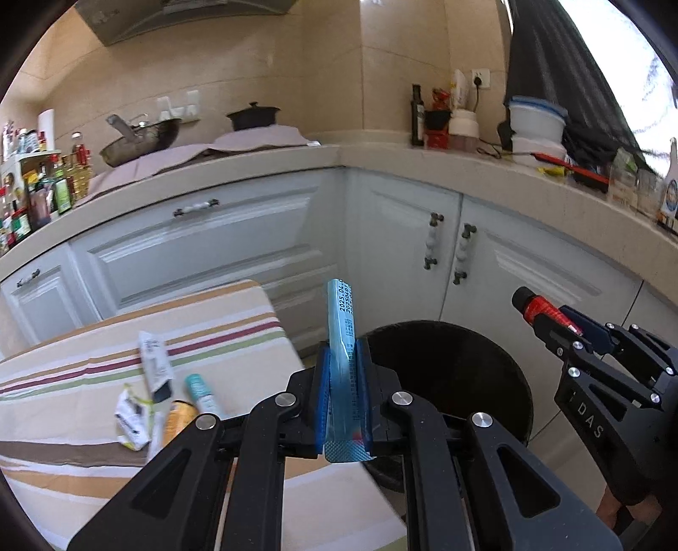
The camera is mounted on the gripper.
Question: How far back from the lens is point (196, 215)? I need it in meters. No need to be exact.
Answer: About 0.54m

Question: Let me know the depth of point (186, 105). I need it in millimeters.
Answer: About 697mm

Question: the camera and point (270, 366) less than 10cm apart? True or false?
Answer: False

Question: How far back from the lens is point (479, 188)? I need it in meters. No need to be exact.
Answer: About 0.34m

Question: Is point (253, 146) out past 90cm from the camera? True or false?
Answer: False

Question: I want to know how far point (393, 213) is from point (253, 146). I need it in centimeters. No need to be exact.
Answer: About 38cm

